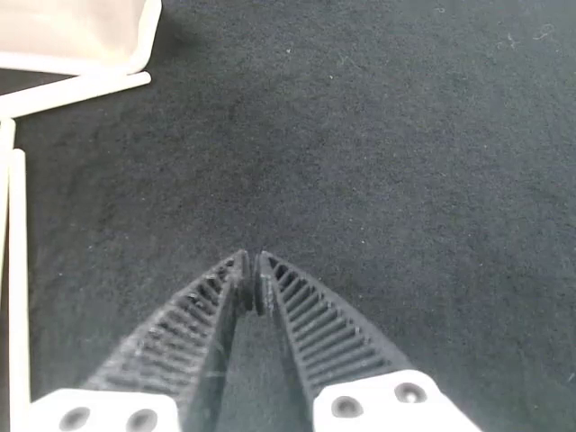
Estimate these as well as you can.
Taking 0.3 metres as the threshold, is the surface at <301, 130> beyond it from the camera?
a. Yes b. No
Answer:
b
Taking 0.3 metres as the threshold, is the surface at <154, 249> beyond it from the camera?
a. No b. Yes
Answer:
a
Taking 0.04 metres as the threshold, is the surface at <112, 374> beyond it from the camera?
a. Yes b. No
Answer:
a
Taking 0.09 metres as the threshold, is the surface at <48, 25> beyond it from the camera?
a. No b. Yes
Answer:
b
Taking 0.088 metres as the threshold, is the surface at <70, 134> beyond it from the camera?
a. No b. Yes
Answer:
b
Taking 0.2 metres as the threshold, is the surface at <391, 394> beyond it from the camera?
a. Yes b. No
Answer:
b
